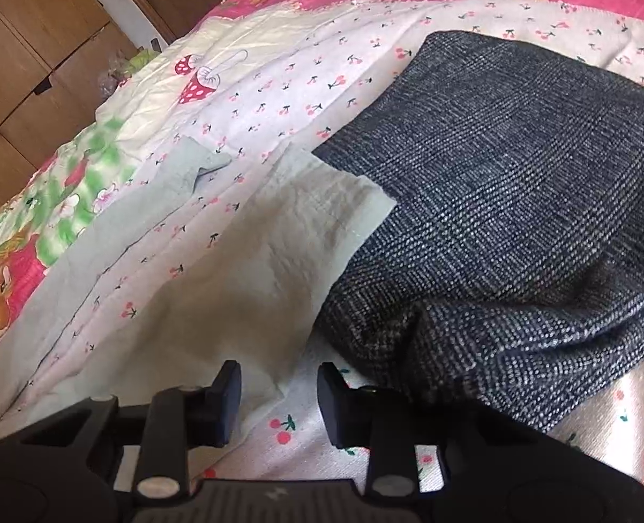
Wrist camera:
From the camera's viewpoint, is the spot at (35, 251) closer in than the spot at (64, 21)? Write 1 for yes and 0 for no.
1

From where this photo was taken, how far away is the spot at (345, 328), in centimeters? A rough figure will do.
14 cm

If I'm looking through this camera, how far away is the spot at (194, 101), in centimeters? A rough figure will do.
48 cm

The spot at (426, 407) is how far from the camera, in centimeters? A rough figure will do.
9 cm

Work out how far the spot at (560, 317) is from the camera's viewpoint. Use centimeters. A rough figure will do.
11 cm

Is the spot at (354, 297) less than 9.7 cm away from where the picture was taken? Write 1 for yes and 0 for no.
0

